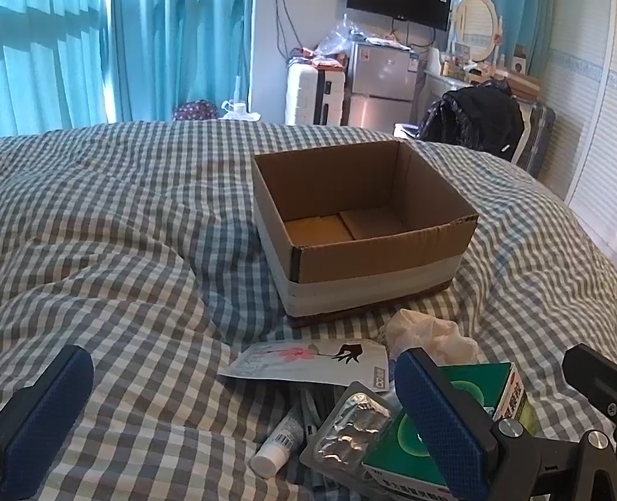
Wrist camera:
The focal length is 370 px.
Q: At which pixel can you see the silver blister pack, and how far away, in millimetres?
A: (347, 434), 231 millimeters
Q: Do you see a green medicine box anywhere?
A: Yes
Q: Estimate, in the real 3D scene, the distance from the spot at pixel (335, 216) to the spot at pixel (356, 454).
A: 365 millimeters
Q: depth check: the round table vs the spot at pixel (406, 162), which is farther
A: Not in frame
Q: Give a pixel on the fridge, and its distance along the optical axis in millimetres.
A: (380, 90), 1967 millimeters
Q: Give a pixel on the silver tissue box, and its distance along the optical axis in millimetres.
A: Not found
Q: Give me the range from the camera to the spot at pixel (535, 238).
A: 482 millimeters
